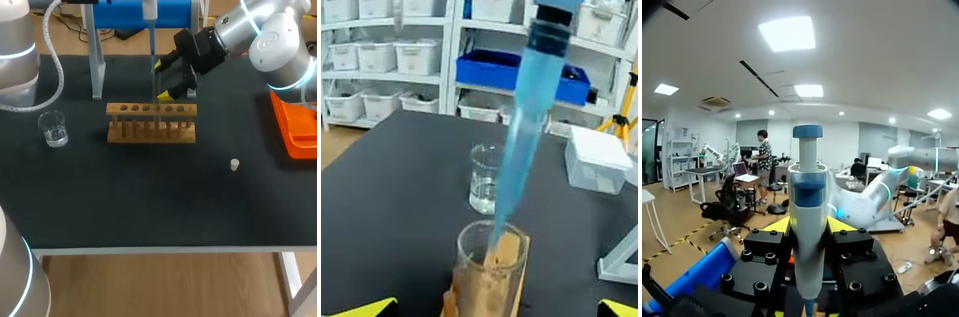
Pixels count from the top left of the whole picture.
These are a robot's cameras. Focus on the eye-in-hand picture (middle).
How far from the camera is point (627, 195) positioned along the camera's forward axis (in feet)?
1.533

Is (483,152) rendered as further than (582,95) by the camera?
No

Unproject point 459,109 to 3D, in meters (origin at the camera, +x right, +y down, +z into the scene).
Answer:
(-0.148, -0.365, 2.050)

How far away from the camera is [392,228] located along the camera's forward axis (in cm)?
35.2

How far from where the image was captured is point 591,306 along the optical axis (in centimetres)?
26.5

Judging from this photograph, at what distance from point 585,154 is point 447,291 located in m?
0.316

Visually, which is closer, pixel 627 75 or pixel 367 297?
pixel 367 297

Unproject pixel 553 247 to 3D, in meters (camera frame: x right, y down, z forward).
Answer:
(0.097, 0.116, 0.343)

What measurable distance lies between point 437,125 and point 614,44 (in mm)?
1404

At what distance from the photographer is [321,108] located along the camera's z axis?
2187 millimetres

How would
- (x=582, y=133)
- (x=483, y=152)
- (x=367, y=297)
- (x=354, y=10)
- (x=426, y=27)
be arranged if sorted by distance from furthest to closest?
(x=426, y=27) > (x=354, y=10) > (x=582, y=133) > (x=483, y=152) > (x=367, y=297)

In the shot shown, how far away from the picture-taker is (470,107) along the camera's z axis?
200.3cm

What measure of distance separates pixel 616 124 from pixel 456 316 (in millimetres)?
1699

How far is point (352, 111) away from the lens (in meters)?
2.101

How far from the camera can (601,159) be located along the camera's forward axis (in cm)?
43.7

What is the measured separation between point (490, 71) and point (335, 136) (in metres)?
1.427

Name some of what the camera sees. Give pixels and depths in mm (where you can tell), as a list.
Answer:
- clear test tube [484, 308]
- beaker [488, 175]
- blue pipette [547, 17]
- white box [599, 159]: 438 mm

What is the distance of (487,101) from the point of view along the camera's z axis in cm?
212.3
